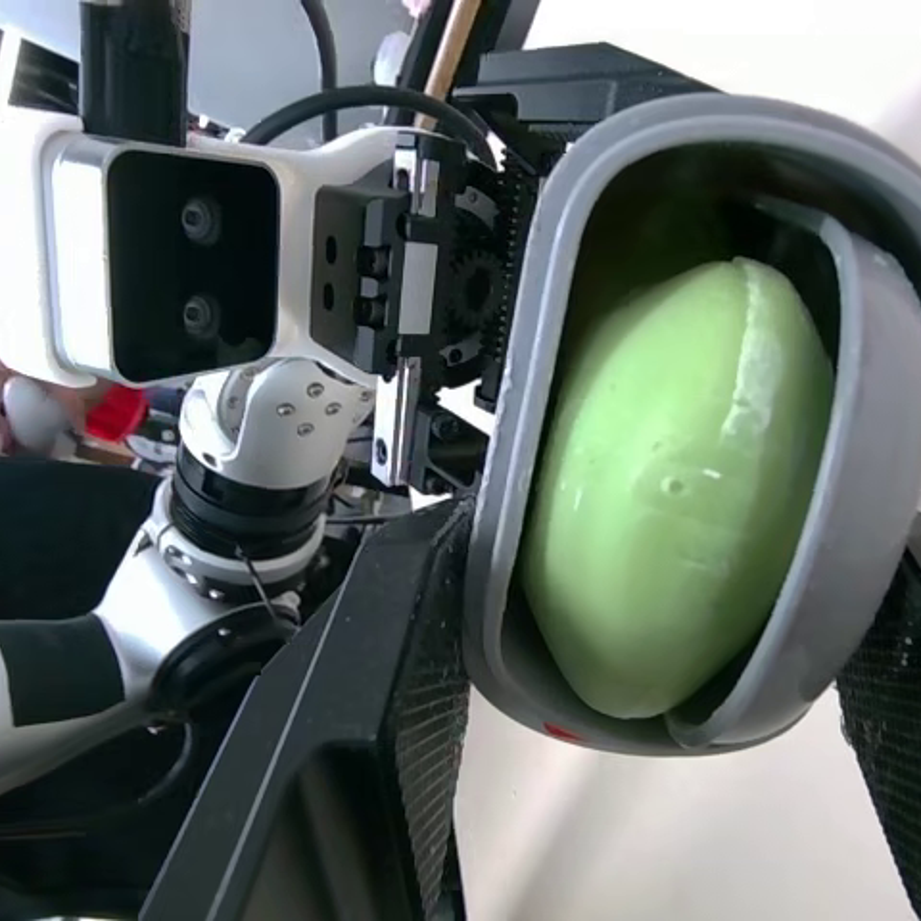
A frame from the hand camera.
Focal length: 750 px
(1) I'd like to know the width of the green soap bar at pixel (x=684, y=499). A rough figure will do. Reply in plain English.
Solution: The breadth of the green soap bar at pixel (x=684, y=499) is about 2 centimetres.
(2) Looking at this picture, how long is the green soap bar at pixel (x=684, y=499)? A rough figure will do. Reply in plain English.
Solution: The estimated length of the green soap bar at pixel (x=684, y=499) is 4 centimetres.
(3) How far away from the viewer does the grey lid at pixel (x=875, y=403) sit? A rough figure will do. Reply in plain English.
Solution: The grey lid at pixel (x=875, y=403) has a depth from the camera of 6 centimetres.
